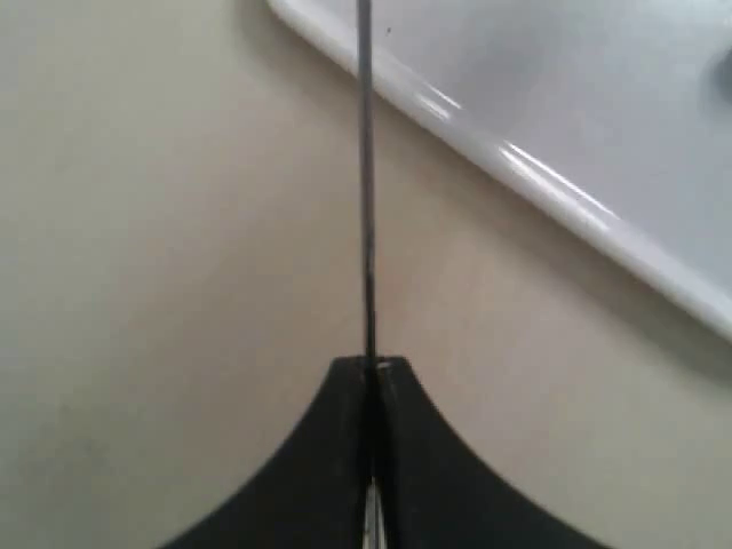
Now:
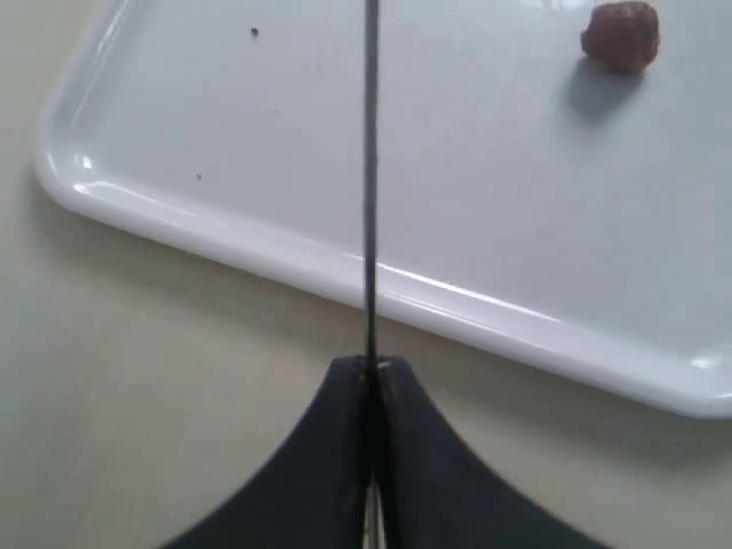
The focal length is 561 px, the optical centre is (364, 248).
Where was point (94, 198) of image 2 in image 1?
[299, 16]
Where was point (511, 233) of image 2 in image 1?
[637, 162]
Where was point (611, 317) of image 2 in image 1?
[694, 253]
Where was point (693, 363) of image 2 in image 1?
out of view
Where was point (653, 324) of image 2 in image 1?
[726, 268]
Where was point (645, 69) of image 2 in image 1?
out of view
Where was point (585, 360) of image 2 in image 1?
[665, 277]
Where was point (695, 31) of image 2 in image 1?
out of view
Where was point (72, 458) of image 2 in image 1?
[230, 222]
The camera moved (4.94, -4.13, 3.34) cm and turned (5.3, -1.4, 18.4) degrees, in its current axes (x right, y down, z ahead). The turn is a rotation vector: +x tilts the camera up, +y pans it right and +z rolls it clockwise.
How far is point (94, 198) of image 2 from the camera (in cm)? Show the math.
Same point in image 1: (299, 16)
Lens distortion: small
Without the rotation = (299, 16) rotated by (-5.3, 1.4, -18.4) degrees = (255, 103)
Shift in x = 255 - 94 = 161 px
Pixels from centre = 255 - 364 = -109 px
Depth = (focal length * move right - pixels from centre * move ahead) / shift = (561 * 4.94 - (-109) * 3.34) / 161 = (2771.34 - (-364.06)) / 161 = 3135.4 / 161 = 19.5 cm
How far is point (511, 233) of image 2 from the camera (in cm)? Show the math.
Same point in image 1: (637, 162)
Lens distortion: small
Without the rotation = (637, 162) rotated by (-5.3, 1.4, -18.4) degrees = (616, 130)
Shift in x = 616 - 511 = 105 px
Pixels from centre = 616 - 364 = 252 px
Depth = (focal length * move right - pixels from centre * move ahead) / shift = (561 * 4.94 - 252 * 3.34) / 105 = (2771.34 - 841.68) / 105 = 1929.66 / 105 = 18.4 cm
